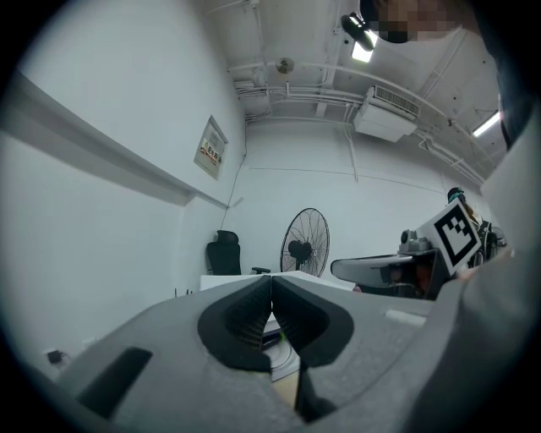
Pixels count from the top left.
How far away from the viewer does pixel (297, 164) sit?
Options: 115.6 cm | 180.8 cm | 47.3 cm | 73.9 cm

180.8 cm

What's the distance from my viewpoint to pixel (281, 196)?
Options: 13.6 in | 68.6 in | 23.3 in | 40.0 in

68.6 in

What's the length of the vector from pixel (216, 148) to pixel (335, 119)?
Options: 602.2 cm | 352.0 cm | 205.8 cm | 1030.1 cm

205.8 cm

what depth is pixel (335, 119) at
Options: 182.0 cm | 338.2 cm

182.0 cm

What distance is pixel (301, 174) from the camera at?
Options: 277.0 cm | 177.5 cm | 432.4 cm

177.5 cm

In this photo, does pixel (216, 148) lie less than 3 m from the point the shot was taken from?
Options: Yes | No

Yes

